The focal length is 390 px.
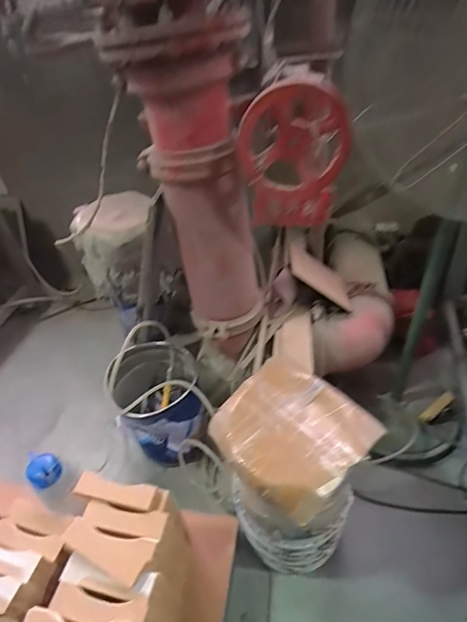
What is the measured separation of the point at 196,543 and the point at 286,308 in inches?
27.87

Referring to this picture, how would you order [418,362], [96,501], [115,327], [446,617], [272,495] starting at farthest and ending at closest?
[115,327]
[418,362]
[446,617]
[96,501]
[272,495]

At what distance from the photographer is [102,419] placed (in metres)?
1.59

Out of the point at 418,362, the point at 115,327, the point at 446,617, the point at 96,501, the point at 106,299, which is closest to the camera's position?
the point at 96,501

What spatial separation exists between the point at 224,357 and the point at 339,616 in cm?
76.7

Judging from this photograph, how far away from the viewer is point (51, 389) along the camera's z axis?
5.846 feet

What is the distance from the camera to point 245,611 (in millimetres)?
1024

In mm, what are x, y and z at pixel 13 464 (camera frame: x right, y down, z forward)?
(-897, 626, 1582)

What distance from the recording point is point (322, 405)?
0.85 meters

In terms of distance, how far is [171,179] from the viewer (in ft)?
3.11

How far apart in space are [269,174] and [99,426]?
1224mm

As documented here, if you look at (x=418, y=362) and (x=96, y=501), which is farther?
(x=418, y=362)

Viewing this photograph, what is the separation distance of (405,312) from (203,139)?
1.00m

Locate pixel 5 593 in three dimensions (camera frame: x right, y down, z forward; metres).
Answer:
(-0.427, 0.529, 0.727)

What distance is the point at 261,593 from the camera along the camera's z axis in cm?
104.0

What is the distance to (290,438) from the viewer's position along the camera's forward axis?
2.619 feet

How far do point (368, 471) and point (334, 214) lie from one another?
1141 mm

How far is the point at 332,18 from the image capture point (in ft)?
3.88

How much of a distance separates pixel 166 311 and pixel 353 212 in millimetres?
1001

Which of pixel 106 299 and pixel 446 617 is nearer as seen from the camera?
pixel 446 617

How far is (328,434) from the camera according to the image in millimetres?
811

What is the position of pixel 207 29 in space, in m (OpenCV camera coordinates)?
(-0.049, -0.529, 0.728)

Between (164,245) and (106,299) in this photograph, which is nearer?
(164,245)
